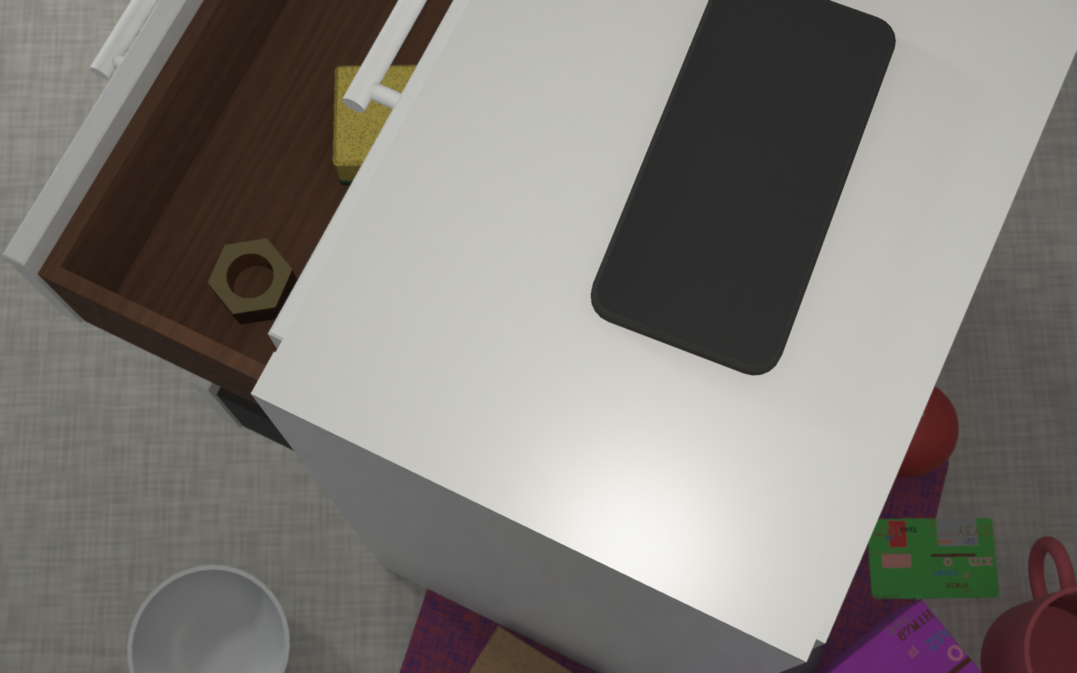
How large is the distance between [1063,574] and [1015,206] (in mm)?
289

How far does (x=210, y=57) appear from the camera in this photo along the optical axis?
0.786 m

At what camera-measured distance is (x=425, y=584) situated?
3.246 ft

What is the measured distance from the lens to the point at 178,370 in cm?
105.8

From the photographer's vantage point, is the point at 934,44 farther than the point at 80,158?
No

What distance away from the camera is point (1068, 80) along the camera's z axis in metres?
1.121

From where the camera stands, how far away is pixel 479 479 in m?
0.541

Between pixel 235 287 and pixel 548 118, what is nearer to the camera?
pixel 548 118

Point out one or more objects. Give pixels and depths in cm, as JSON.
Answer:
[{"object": "phone", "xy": [744, 178], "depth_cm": 56.5}, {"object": "nut", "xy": [246, 259], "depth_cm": 79.6}]

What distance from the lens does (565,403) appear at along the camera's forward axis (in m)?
0.549

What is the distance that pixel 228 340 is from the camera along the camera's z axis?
0.797 m

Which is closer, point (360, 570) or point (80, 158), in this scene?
point (80, 158)

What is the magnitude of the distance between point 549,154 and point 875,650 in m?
0.491

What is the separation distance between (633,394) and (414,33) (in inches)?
14.51

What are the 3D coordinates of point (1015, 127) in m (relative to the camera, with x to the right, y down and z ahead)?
(0.184, -0.081, 0.580)

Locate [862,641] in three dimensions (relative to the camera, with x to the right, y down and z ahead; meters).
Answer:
(0.209, 0.196, 0.966)

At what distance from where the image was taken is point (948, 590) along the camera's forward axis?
3.328ft

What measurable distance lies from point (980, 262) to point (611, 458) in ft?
0.521
